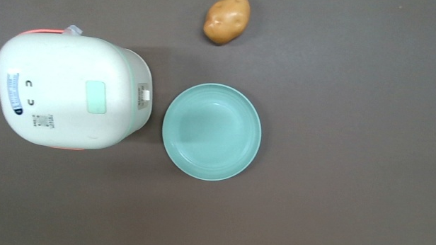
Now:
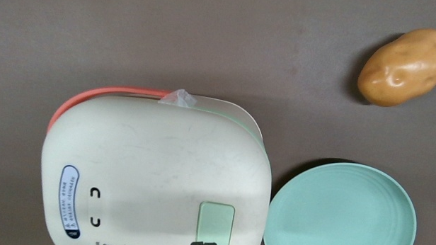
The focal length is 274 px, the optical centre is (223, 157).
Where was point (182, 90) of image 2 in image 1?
[74, 26]
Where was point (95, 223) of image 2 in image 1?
[31, 103]
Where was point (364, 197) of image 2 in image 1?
[228, 109]
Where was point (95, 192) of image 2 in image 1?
[28, 83]
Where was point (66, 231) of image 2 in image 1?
[14, 110]
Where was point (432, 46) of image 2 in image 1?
[233, 1]
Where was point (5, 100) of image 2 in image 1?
out of view
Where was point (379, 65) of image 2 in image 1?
[208, 16]
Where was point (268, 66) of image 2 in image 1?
[151, 26]
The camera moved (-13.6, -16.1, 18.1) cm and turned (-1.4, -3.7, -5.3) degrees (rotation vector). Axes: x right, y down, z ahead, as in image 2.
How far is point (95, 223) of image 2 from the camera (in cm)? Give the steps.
Same point in image 1: (31, 103)
Lens distortion: small
Corrected for the turn = (31, 103) rotated by (1.4, 3.7, 5.3) degrees = (61, 82)
Shift in y = 82 − 223 = -141 px
Pixels from centre = 82 − 157 = -75 px
Depth = (focal length × move down − pixels from centre × move ahead) ÷ shift = (274 × (-16.1) − (-75) × 18.1) ÷ (-141) = (-4411.4 − (-1357.5)) ÷ (-141) = -3053.9 ÷ (-141) = 21.7 cm
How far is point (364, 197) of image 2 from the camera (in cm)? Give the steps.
Same point in image 1: (228, 109)
Lens distortion: small
Corrected for the turn = (228, 109) rotated by (1.4, 3.7, 5.3) degrees = (251, 103)
Shift in x = 251 − 364 = -113 px
Pixels from centre = 251 − 223 = 28 px
Depth = (focal length × move right − pixels from centre × move ahead) ÷ shift = (274 × (-13.6) − 28 × 18.1) ÷ (-113) = (-3726.4 − 506.8) ÷ (-113) = -4233.2 ÷ (-113) = 37.5 cm
